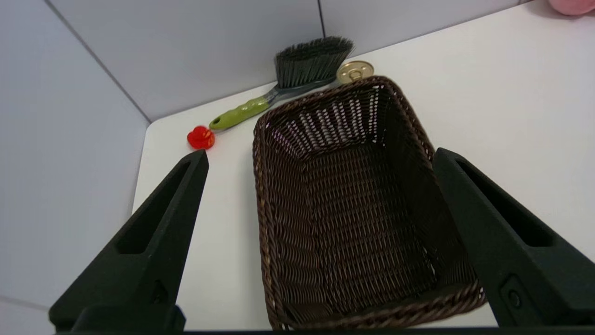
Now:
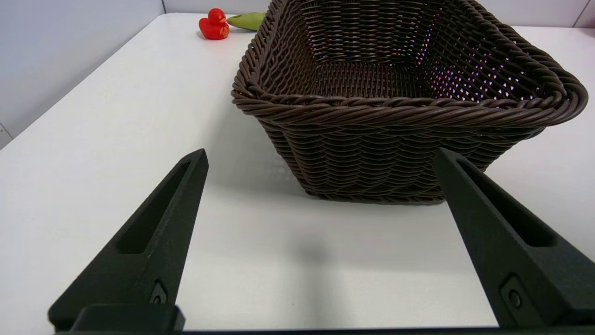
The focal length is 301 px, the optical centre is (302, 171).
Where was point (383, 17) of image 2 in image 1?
[346, 113]
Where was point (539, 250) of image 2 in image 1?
on the gripper
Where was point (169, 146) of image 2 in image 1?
[221, 301]
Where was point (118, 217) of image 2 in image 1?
out of view
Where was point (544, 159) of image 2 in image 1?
hidden
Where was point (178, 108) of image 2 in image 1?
[210, 252]
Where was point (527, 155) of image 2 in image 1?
hidden
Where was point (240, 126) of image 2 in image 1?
hidden
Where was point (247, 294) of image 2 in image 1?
out of view
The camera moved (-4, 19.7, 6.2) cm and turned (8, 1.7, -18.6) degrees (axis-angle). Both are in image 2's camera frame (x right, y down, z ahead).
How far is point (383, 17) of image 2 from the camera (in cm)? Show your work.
In image 1: (346, 113)
Lens distortion: small
Corrected for the turn = (346, 113) rotated by (-8, -1.7, 18.6) degrees = (346, 170)
Shift in y = 170 − 17 = 153 px
Pixels from centre = 170 − 171 = -1 px
Depth = (focal length × move down − pixels from centre × move ahead) ÷ shift = (301 × 19.7 − (-1) × 6.2) ÷ 153 = (5929.7 − (-6.2)) ÷ 153 = 5935.9 ÷ 153 = 38.8 cm
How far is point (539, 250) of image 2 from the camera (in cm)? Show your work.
In image 1: it moves with the camera, so can't triangulate
Depth by eye ≈ 7.0 cm
